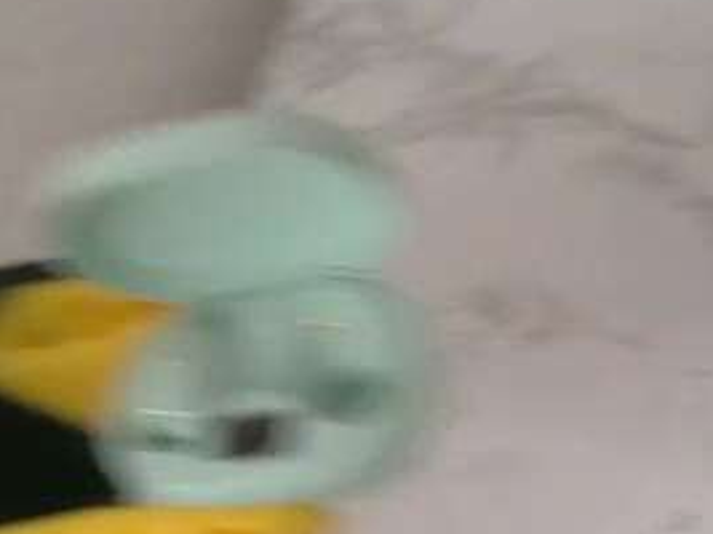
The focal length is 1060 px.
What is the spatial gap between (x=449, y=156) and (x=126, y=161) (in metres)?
0.507

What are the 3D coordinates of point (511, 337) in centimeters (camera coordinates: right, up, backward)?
(8.3, -3.8, -56.1)

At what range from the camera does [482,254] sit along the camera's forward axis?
60.4 centimetres

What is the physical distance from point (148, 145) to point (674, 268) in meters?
0.395

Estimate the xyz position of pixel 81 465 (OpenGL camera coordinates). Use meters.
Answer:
(-0.062, -0.045, -0.238)

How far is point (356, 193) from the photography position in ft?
0.565

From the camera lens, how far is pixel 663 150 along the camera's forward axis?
550mm

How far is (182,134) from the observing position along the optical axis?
163 mm

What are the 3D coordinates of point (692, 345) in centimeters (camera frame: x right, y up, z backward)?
(15.8, -3.7, -48.3)

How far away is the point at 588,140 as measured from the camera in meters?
0.589

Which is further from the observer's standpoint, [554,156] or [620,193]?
[554,156]

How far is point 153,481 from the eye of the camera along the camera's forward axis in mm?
178

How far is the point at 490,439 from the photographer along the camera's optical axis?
538 mm

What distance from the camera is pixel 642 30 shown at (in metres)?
0.600

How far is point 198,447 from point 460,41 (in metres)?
0.566

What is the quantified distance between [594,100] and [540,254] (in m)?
0.097

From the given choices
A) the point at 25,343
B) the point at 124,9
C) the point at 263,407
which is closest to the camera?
the point at 263,407

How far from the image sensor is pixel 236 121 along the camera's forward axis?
16.2cm

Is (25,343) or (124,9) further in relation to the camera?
(124,9)

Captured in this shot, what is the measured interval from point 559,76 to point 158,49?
1.212ft

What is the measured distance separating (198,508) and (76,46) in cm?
69.9

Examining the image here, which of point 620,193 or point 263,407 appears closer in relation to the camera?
point 263,407

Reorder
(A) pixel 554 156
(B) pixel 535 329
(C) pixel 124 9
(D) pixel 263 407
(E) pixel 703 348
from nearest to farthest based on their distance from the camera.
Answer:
(D) pixel 263 407 → (E) pixel 703 348 → (B) pixel 535 329 → (A) pixel 554 156 → (C) pixel 124 9
